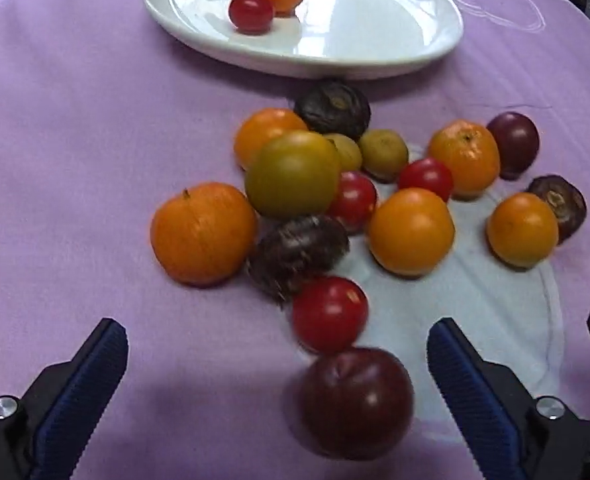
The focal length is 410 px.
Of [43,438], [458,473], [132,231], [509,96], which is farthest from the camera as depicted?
[509,96]

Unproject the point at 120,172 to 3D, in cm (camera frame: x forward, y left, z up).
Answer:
(19.4, 9.0, 3.4)

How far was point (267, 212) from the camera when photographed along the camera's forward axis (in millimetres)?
162

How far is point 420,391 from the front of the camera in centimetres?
15.8

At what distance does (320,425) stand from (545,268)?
0.519 feet

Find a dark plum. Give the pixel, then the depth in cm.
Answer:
(357,412), 11.9 cm

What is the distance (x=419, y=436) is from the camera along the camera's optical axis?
147 millimetres

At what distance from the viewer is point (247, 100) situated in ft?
0.762

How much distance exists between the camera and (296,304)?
15.0 centimetres

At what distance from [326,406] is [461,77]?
10.50 inches

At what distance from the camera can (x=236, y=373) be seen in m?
0.154

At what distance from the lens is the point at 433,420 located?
151 millimetres

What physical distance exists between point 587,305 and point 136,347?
23.5 centimetres

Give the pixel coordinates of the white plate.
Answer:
[382,54]

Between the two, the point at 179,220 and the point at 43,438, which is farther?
the point at 179,220

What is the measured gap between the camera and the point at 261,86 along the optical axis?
0.789ft

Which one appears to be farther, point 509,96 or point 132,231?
point 509,96

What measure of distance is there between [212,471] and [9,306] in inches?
4.48

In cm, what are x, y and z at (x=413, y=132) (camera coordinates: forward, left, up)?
(23.8, -7.4, 6.5)
